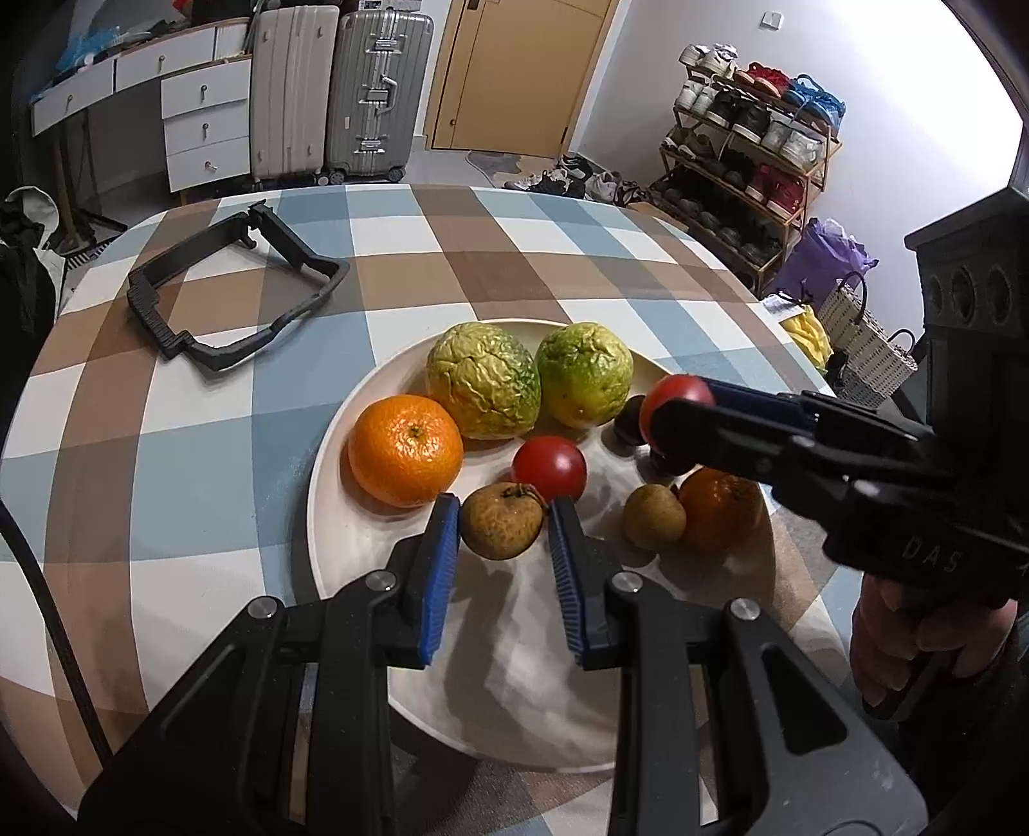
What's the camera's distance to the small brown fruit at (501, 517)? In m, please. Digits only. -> 0.109
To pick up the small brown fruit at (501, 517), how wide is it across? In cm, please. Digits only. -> 2.4
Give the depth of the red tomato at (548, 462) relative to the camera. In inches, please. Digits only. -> 5.6
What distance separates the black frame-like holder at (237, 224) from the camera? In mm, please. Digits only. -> 220
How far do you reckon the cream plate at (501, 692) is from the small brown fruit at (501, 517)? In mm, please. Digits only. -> 65
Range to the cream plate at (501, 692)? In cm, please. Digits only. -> 10.7
